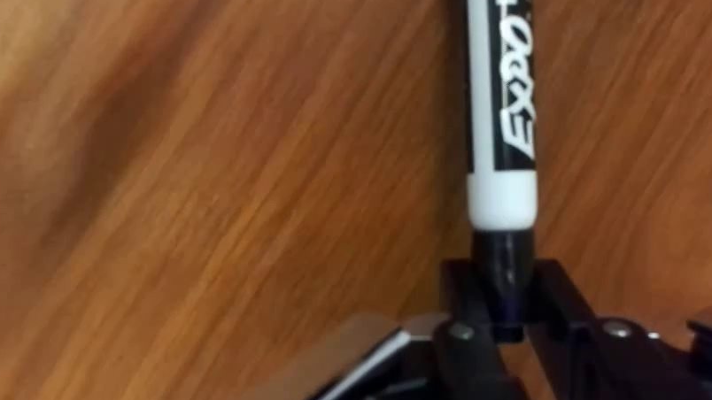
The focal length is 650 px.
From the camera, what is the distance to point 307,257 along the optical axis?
172mm

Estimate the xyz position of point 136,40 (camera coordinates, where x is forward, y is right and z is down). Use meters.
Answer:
(0.153, -0.049, -0.036)

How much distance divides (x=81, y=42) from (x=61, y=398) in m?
0.088

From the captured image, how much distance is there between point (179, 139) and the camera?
15.9 centimetres

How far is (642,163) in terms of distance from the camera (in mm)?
186

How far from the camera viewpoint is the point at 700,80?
0.604 ft

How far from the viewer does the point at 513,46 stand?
0.471ft

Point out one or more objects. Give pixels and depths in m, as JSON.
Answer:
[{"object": "slim black-and-white marker", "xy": [501, 88], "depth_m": 0.144}]

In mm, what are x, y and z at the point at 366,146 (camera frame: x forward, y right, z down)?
(168, 3, -14)

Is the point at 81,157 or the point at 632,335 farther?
the point at 81,157

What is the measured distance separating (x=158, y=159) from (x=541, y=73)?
0.101m

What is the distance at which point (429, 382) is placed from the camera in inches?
4.40

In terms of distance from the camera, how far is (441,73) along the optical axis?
168mm

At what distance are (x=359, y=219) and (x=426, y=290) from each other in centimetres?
2.9

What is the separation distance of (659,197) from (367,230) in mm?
90

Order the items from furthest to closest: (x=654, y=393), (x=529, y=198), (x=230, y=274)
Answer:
(x=230, y=274) → (x=529, y=198) → (x=654, y=393)

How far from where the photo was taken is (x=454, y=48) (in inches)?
6.58
